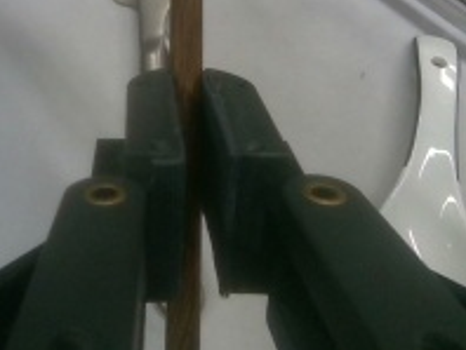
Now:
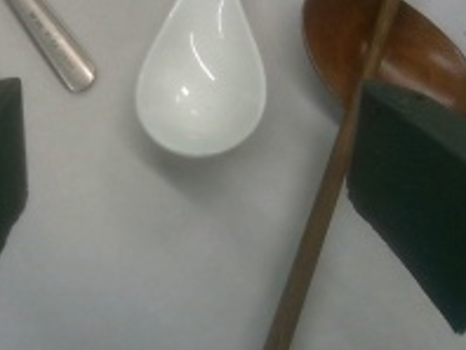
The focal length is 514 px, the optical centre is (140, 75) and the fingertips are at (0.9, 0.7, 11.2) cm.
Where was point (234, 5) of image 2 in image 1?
[458, 209]
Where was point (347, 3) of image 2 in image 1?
out of view
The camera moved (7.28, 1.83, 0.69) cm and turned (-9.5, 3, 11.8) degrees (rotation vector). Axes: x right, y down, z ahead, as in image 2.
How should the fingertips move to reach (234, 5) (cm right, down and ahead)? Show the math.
Match in image 1: (458, 209)
Lens distortion: small
With the camera's turn undone = (458, 209) rotated by (9.5, -3, -11.8) degrees = (428, 58)
Parallax in x = 428 − 234 = 194 px
Pixels from centre = 428 − 140 = 288 px
Depth = (focal length × move right − pixels from centre × move ahead) / parallax = (514 × 7.28 − 288 × 0.69) / 194 = (3741.92 − 198.72) / 194 = 3543.2 / 194 = 18.3 cm
Right of the camera = (x − centre x) × depth / focal length = (234 − 140) × 18.3 / 514 = 3.3 cm
Down from the camera = (y − centre y) × depth / focal length = (5 − 75) × 18.3 / 514 = -2.5 cm
From the fingertips = (right, down, depth) − fingertips = (3.3, -2.5, 18.3) − (0.9, 0.7, 11.2) = (2.4, -3.2, 7.1) cm
Between the fingers? no
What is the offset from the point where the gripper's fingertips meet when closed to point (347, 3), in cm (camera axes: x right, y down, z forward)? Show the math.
Match in image 1: out of view, so can't triangulate
Estimated depth ≈ 17.1 cm
Right of the camera = (x − centre x) × depth / focal length = (347 − 140) × 17.1 / 514 = 6.9 cm
Down from the camera = (y − centre y) × depth / focal length = (3 − 75) × 17.1 / 514 = -2.4 cm
From the fingertips = (right, down, depth) − fingertips = (6.9, -2.4, 17.1) − (0.9, 0.7, 11.2) = (6.0, -3.1, 5.9) cm
Between the fingers? no
